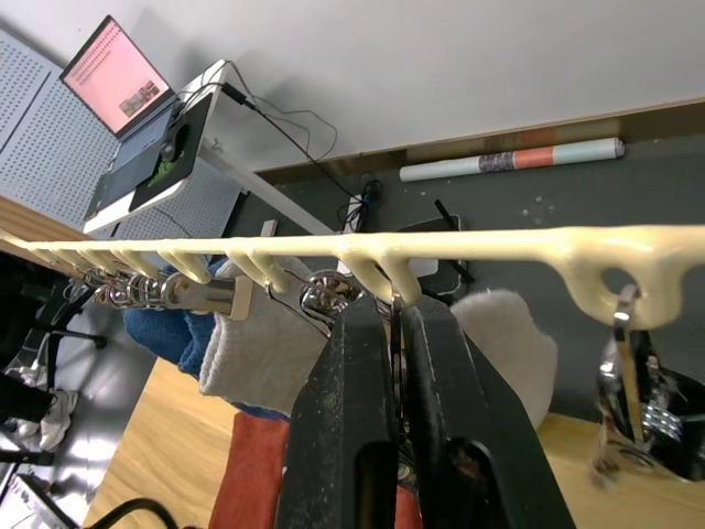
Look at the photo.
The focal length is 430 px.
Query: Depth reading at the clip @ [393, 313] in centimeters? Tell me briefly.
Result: About 8.9 cm.
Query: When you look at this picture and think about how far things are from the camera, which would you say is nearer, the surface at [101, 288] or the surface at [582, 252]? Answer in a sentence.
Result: The surface at [582, 252] is the nearer one.
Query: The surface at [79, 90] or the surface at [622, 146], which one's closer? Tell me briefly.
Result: Should be the surface at [622, 146].
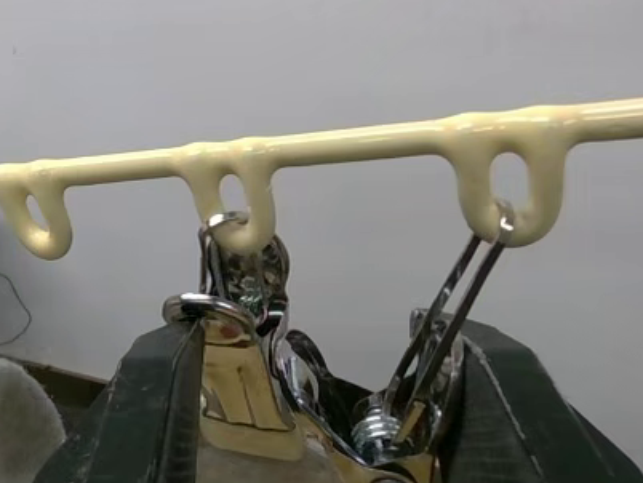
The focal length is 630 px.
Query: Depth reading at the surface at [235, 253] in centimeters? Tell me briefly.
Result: About 9.9 cm.
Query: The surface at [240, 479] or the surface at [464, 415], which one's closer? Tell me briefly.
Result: Should be the surface at [464, 415].
